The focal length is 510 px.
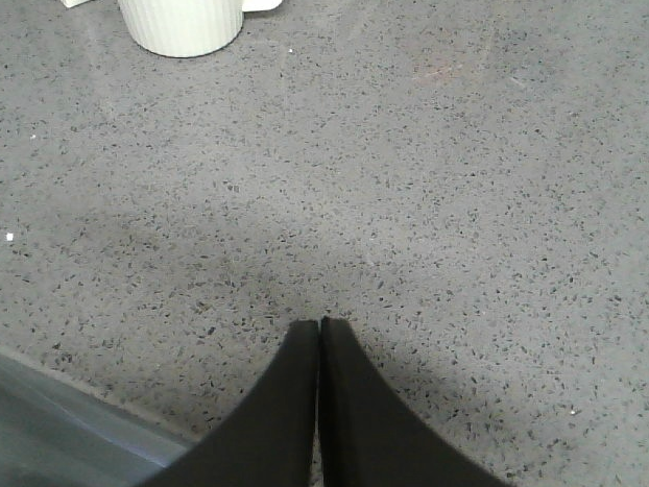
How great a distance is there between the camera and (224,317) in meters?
0.23

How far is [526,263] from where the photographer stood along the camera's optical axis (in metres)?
0.26

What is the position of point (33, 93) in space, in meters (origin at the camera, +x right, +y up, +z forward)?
(-0.171, 0.089, 0.302)

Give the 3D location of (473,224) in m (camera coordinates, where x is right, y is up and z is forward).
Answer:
(0.077, 0.010, 0.269)

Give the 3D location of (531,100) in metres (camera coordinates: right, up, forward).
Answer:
(0.129, 0.089, 0.322)

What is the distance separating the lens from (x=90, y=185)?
270mm

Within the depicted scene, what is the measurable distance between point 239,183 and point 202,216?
0.093 feet

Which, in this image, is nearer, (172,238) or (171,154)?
(172,238)

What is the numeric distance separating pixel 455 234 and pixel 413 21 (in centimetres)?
17.6

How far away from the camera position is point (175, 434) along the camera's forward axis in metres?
0.21

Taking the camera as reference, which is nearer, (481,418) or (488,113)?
(481,418)

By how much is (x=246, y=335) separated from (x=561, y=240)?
166mm

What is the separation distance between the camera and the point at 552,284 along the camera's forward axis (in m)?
0.25

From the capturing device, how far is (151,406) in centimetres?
21.3

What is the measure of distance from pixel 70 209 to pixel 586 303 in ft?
0.85

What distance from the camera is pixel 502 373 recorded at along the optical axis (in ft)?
0.74

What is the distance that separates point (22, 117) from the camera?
29.2 cm

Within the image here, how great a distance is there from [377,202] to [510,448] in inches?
5.15

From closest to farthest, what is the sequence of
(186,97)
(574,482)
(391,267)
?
(574,482), (391,267), (186,97)

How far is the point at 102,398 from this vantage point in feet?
0.70

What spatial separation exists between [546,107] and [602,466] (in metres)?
0.21

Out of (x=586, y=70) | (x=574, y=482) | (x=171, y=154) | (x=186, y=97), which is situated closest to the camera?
(x=574, y=482)

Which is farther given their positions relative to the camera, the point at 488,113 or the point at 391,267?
the point at 488,113
